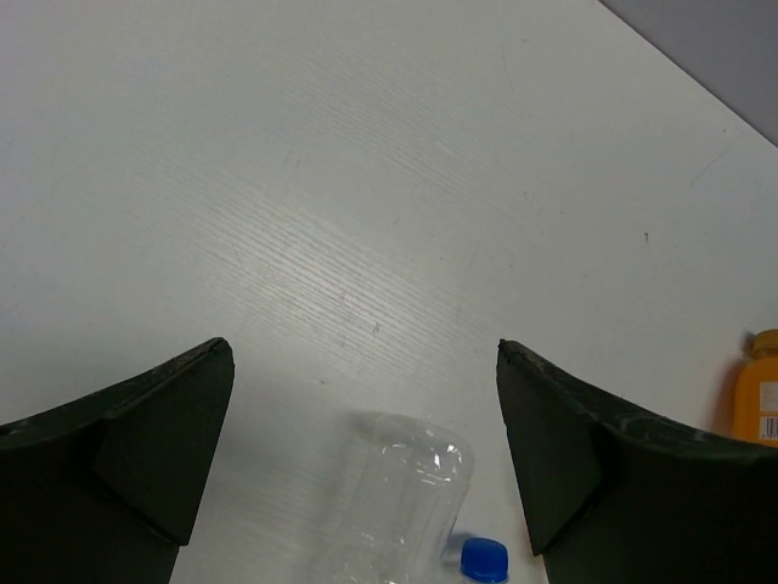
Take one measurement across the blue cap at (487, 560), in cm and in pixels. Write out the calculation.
True size ≈ 3.0 cm
Opposite edges: (461, 560), (507, 560)
Size in the image = 507 - 461 = 46 px
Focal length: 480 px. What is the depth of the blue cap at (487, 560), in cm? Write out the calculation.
Depth = focal length × true size / size in the image = 480 × 3.0 / 46 = 31.3 cm
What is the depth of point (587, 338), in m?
0.385
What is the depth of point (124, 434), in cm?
8.7
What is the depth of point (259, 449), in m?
0.304
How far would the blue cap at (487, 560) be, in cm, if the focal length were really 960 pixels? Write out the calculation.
Depth = focal length × true size / size in the image = 960 × 3.0 / 46 = 62.6 cm
